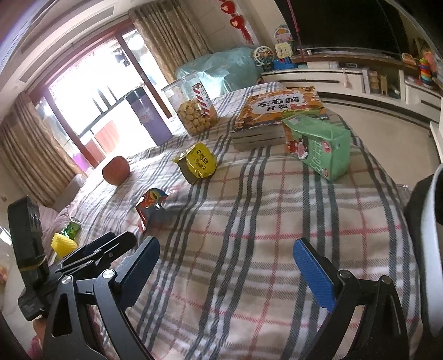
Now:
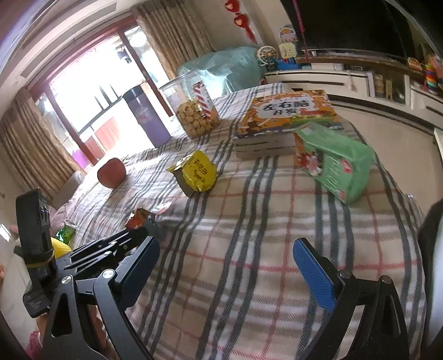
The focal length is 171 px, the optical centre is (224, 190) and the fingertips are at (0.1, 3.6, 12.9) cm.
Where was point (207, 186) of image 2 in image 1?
[208, 173]
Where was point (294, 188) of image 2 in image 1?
[284, 170]
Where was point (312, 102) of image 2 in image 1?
[302, 98]
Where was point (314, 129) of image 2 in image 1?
[300, 119]
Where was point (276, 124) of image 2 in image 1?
[269, 118]
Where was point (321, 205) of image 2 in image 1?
[308, 182]
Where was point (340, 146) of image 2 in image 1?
[321, 131]
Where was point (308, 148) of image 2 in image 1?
[296, 136]
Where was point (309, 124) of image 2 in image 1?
[296, 115]
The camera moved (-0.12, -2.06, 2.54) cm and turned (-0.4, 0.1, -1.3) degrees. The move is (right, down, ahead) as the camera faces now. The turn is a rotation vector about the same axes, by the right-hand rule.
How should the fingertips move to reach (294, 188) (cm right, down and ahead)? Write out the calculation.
Match in image 1: (284, 170)
Lens distortion: small
Without the rotation = (284, 170) rotated by (0.4, -0.1, 1.3) degrees = (284, 170)
Parallax in y = 170 - 188 = -18 px
Pixels from centre = 170 - 190 = -20 px
Depth = (focal length * move down - pixels from centre * move ahead) / parallax = (171 * (-2.06) - (-20) * 2.54) / (-18) = (-352.26 - (-50.8)) / (-18) = -301.46 / (-18) = 16.7 cm
Right of the camera ~ 7.2 cm
Down from the camera ~ -0.2 cm
Offset = (right, down, depth) - fingertips = (7.2, -0.2, 16.7) - (0.1, 3.6, 12.9) = (7.1, -3.8, 3.8) cm
Is that point where the fingertips would close? no
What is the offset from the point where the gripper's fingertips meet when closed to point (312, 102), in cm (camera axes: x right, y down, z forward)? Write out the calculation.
Match in image 1: (302, 98)
Lens distortion: too large to triangulate
Depth by eye ~ 24.1 cm
Right of the camera ~ 15.4 cm
Down from the camera ~ -15.2 cm
Offset = (right, down, depth) - fingertips = (15.4, -15.2, 24.1) - (0.1, 3.6, 12.9) = (15.3, -18.8, 11.2) cm
Is that point where the fingertips would close? no
